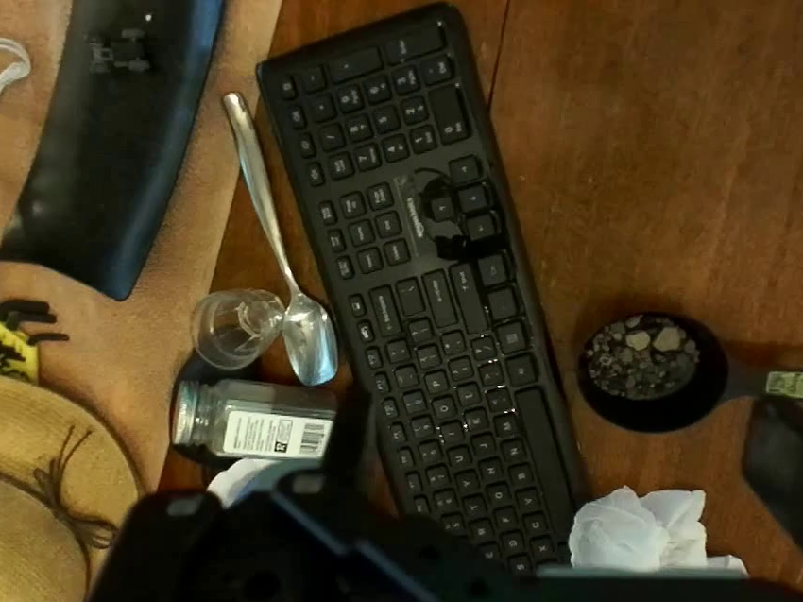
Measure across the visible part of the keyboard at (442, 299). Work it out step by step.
Physical size ≈ 13.7 cm
Edge pixels: (338, 332), (529, 273)
Size in pixels = √((529 - 338)² + (332 - 273)²) = 200 px
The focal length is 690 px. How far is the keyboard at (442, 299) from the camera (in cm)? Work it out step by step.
Depth = focal length · physical size / size in pixels = 690 · 13.7 / 200 = 47.3 cm
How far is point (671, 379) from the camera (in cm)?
47.0
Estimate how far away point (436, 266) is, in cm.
46.8
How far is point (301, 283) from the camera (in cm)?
50.0
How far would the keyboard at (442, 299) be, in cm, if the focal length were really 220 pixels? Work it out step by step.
Depth = focal length · physical size / size in pixels = 220 · 13.7 / 200 = 15.1 cm
